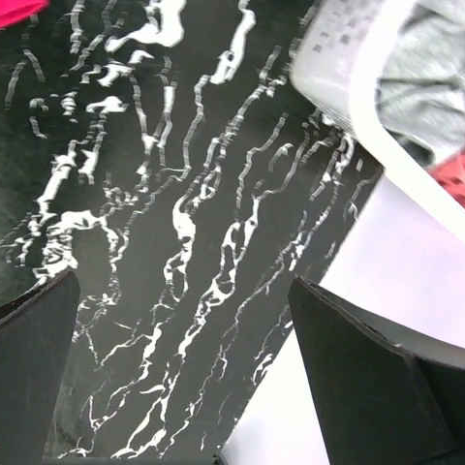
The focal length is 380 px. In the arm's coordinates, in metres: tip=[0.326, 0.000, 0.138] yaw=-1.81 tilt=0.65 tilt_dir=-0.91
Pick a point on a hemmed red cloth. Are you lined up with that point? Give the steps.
Hemmed red cloth: at (463, 174)
Where the gripper would land if lowered vertically: (99, 201)
Error right in the picture ≈ 0.226 m
Error up in the picture ≈ 0.017 m
Picture right, in the arm's axes = (cos(yaw), sin(yaw)) = (cos(-1.81), sin(-1.81)) = (-0.237, -0.972)
Picture up, in the arm's axes = (-sin(yaw), cos(yaw)) = (0.972, -0.237)
Move = error right × picture right + error up × picture up = 0.226 × (-0.237, -0.972) + 0.017 × (0.972, -0.237) = (-0.037, -0.224) m
New position = tip + move = (0.326, 0.000) + (-0.037, -0.224) = (0.289, -0.224) m
Length of the move = √((-0.037)² + (-0.224)²) = 0.227 m
Lined up (within 0.02 m)? 0.227 ≥ 0.02, so no
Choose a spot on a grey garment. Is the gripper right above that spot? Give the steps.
Grey garment: at (433, 96)
Where the gripper would land if lowered vertically: (99, 201)
Error right in the picture ≈ 0.225 m
Error up in the picture ≈ 0.066 m
Picture right, in the arm's axes = (cos(yaw), sin(yaw)) = (cos(-1.81), sin(-1.81)) = (-0.237, -0.972)
Picture up, in the arm's axes = (-sin(yaw), cos(yaw)) = (0.972, -0.237)
Move = error right × picture right + error up × picture up = 0.225 × (-0.237, -0.972) + 0.066 × (0.972, -0.237) = (0.011, -0.234) m
New position = tip + move = (0.326, 0.000) + (0.011, -0.234) = (0.337, -0.234) m
Length of the move = √(0.011² + (-0.234)²) = 0.234 m
Lined up (within 0.02 m)? 0.234 ≥ 0.02, so no
